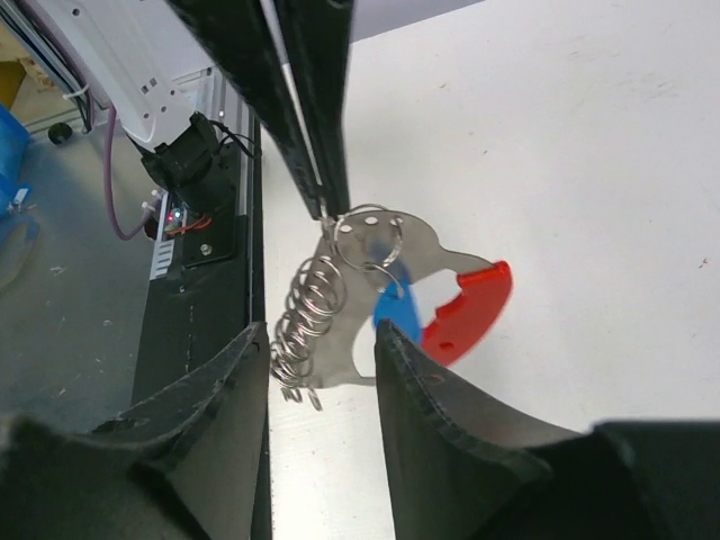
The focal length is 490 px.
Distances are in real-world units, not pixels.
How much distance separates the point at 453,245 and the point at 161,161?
0.348 meters

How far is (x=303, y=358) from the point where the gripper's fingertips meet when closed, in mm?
27

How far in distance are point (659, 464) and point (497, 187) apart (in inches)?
20.82

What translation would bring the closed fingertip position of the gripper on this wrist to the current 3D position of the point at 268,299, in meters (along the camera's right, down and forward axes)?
(-0.089, 0.014, 0.377)

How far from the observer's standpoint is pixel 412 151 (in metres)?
0.593

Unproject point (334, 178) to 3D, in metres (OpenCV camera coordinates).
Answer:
(-0.008, -0.029, 0.154)

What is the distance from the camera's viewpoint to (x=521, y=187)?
0.528 metres

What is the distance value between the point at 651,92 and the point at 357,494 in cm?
52.3

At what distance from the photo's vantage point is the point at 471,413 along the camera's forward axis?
0.263 feet

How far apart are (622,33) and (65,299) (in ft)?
2.536

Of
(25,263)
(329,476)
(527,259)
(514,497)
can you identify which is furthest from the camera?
(25,263)

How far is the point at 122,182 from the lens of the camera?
0.697m

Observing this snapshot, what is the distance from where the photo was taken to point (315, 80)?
0.128 metres

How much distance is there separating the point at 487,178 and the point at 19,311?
61.2cm

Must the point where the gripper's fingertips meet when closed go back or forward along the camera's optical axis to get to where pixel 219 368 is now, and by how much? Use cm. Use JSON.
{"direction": "back", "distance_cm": 4.6}

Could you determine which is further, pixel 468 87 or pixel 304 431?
pixel 468 87

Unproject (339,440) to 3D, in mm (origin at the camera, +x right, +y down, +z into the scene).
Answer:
(-19, 151, 427)

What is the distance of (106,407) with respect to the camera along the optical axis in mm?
498

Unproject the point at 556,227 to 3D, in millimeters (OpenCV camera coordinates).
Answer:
(193, -42, 494)

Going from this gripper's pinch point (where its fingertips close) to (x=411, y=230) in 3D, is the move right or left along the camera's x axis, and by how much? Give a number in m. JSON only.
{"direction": "right", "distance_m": 0.029}

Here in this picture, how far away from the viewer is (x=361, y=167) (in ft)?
1.966

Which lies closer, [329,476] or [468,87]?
[329,476]

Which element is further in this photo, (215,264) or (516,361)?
(215,264)

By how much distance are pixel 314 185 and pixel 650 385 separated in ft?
1.197

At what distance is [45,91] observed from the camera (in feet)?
8.061

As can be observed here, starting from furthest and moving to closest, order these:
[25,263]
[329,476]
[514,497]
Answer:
1. [25,263]
2. [329,476]
3. [514,497]

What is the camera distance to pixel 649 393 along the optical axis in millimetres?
396
